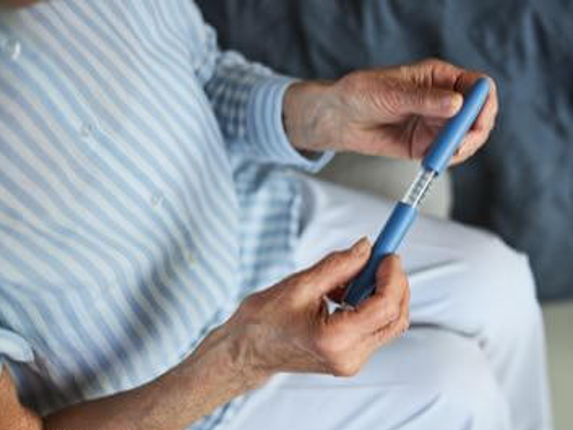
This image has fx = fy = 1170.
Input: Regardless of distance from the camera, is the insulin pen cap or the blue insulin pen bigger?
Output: The blue insulin pen.
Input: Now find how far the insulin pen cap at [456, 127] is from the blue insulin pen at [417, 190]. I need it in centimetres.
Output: 4.5 centimetres.
